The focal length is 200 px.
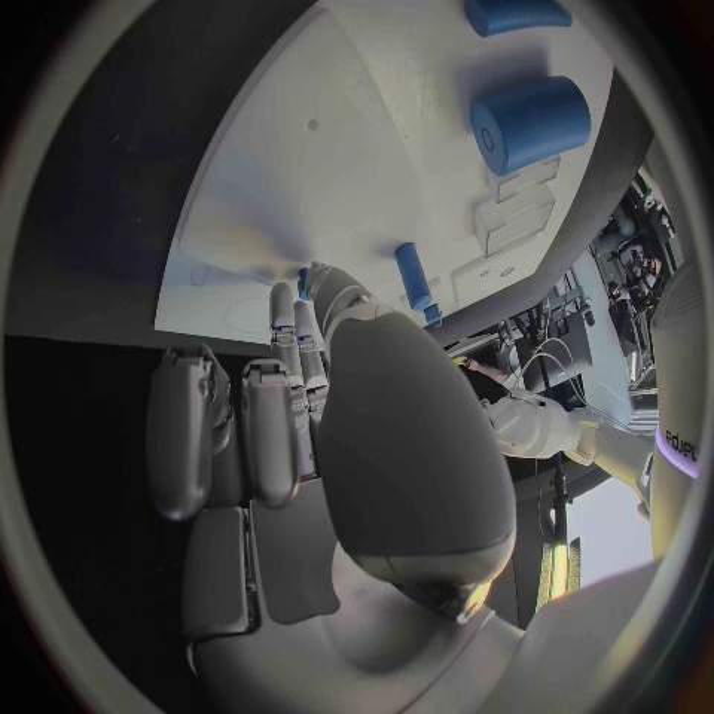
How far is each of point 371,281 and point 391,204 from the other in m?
0.078

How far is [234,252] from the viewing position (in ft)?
0.350

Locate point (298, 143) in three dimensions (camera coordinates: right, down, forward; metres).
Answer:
(-0.024, -0.077, 0.069)

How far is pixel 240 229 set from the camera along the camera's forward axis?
0.315ft

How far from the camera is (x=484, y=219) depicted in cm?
12.2

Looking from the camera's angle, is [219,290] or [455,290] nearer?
[219,290]

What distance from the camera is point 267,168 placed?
0.242 feet

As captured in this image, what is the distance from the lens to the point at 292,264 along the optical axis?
139mm

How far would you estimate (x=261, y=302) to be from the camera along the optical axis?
0.170m

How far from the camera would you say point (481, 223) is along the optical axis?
4.94 inches

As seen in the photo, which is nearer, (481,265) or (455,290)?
(481,265)

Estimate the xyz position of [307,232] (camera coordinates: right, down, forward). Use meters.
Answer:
(-0.028, -0.064, 0.118)

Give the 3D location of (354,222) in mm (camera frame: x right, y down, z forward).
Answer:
(2, -71, 121)

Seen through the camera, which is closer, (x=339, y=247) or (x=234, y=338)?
(x=339, y=247)

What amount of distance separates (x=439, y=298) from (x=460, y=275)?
49mm

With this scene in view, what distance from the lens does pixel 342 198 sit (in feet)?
0.338

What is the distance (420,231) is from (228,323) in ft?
0.630

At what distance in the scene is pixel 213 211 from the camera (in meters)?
0.079

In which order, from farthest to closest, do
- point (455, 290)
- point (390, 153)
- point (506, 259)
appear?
point (455, 290) > point (506, 259) > point (390, 153)

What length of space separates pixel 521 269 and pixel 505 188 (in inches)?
8.64

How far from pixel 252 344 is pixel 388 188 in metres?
0.226

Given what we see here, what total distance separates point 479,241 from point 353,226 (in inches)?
4.60

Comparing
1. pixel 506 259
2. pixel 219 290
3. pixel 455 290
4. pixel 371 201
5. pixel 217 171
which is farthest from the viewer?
pixel 455 290
